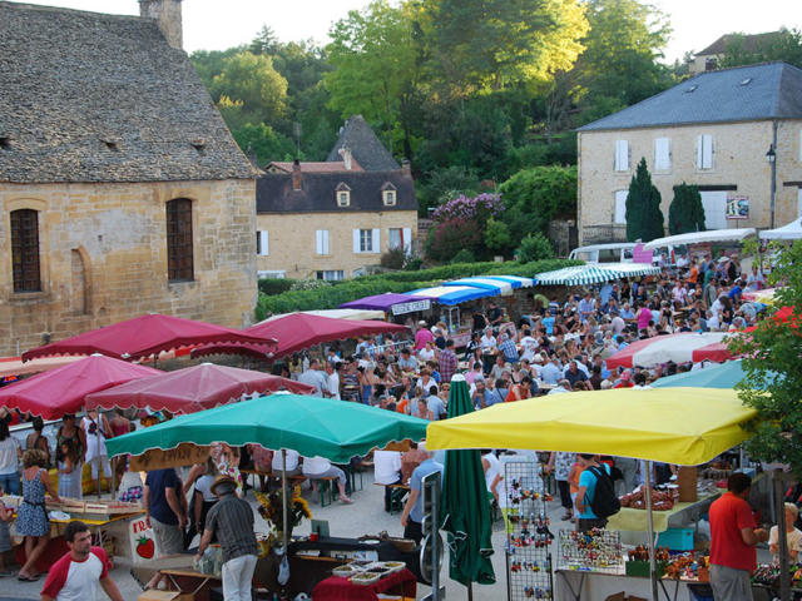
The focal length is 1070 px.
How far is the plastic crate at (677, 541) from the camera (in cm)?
1029.7
